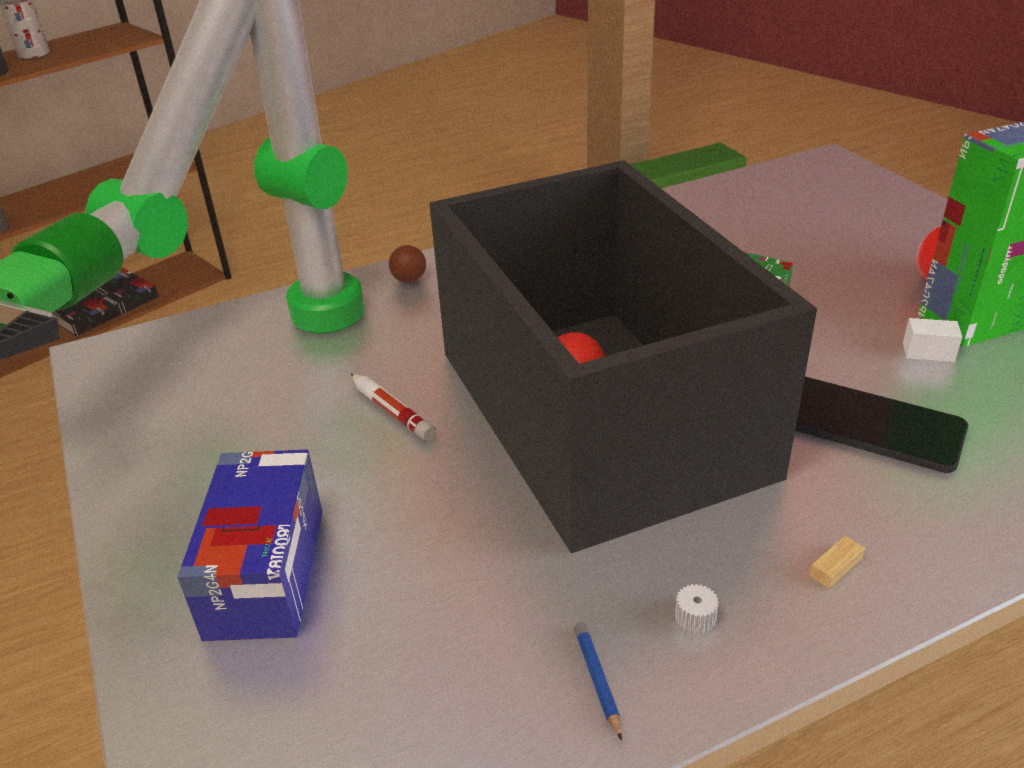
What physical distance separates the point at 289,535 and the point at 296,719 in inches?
4.90

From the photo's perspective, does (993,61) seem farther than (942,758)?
Yes

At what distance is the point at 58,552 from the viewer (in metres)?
1.721

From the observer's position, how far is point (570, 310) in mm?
970

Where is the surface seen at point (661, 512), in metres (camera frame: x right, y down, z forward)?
(0.119, 0.102, 0.746)

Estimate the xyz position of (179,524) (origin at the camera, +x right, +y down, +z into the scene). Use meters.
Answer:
(-0.275, 0.116, 0.775)

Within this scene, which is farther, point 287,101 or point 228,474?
point 287,101

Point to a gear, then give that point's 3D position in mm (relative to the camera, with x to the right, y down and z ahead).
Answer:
(696, 608), at (130, 158, 660)

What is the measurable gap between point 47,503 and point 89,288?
1225 mm

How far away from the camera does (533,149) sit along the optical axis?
3.114 m

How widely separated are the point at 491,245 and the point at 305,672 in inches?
16.81

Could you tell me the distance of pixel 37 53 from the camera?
2033 millimetres

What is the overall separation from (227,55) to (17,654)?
1173mm

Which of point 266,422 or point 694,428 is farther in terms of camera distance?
point 266,422

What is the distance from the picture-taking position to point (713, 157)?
2.332 m

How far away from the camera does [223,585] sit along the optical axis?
2.104 ft

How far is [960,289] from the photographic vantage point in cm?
91.1

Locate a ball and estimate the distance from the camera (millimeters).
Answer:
(407, 264), 1045 millimeters

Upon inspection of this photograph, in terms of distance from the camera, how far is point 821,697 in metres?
0.621
